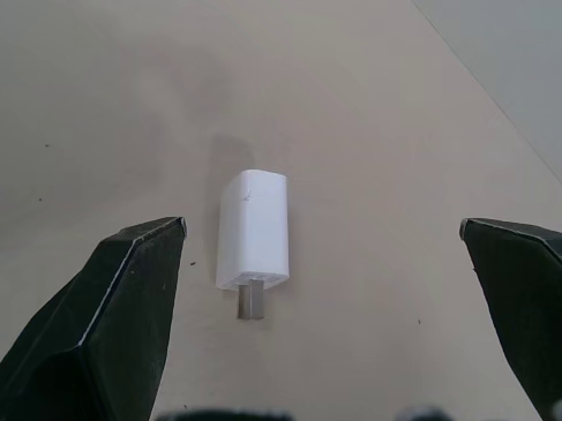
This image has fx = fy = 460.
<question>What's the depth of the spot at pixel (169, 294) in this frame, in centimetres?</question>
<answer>9.6 centimetres from the camera.</answer>
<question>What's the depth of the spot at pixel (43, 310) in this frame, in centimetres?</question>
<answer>6.5 centimetres from the camera.</answer>
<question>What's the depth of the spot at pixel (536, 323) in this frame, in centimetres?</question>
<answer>7.7 centimetres from the camera.</answer>
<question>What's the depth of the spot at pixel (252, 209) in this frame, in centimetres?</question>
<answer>19.4 centimetres from the camera.</answer>
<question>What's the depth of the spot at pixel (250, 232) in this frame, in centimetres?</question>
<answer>19.0 centimetres from the camera.</answer>
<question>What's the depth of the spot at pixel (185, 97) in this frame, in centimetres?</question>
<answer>23.9 centimetres from the camera.</answer>
